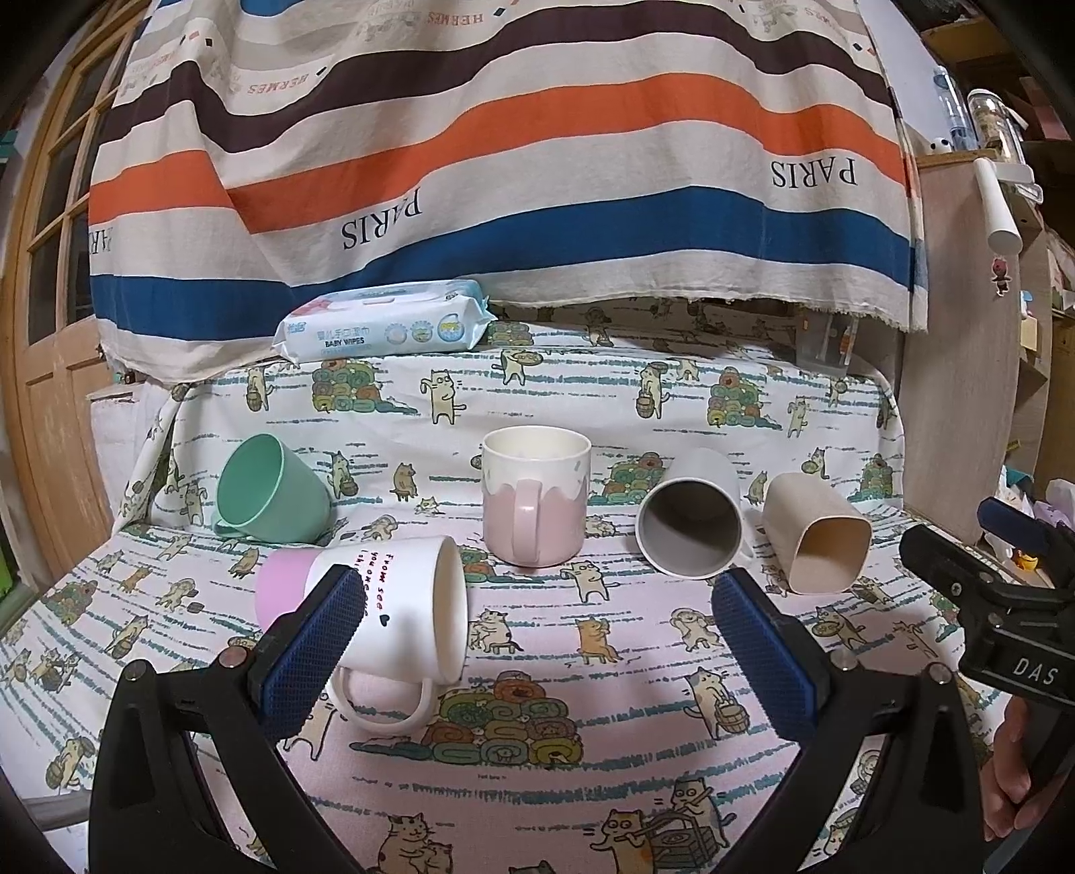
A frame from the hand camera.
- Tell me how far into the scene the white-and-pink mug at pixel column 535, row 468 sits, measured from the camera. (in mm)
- About 279 mm
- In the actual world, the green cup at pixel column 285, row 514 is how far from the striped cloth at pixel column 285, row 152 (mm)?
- About 376 mm
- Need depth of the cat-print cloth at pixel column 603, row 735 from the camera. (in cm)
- About 16.6 cm
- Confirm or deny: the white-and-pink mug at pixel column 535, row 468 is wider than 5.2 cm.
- Yes
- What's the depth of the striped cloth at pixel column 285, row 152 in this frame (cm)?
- About 29.5 cm
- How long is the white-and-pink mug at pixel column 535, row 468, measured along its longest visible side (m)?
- About 0.117 m
